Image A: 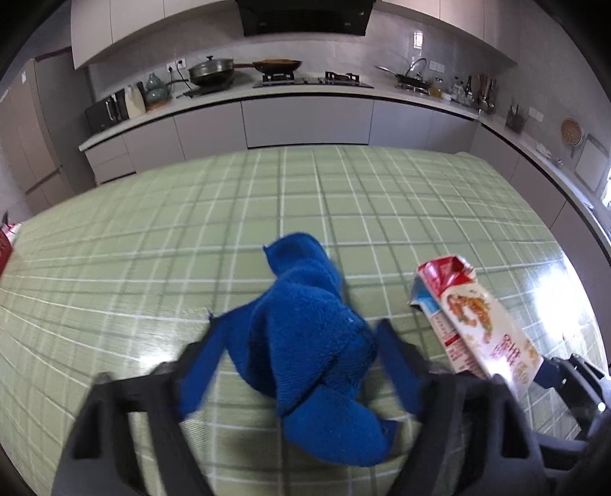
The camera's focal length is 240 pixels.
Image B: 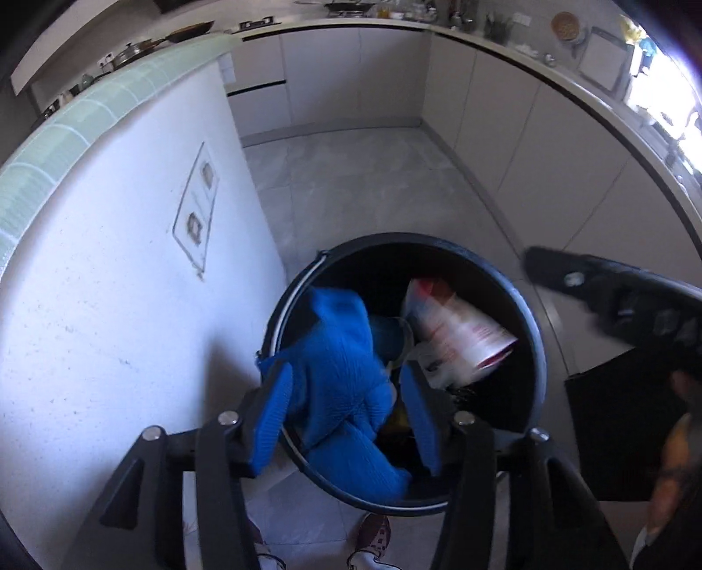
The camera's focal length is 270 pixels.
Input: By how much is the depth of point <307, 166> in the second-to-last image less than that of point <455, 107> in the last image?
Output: 31.2 in.
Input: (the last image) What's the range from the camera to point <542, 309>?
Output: 36.0 in.
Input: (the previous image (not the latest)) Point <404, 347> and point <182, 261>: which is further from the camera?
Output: Point <182, 261>.
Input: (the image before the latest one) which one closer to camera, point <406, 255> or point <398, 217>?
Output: Point <406, 255>.
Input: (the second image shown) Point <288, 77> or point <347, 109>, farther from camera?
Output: Point <347, 109>.
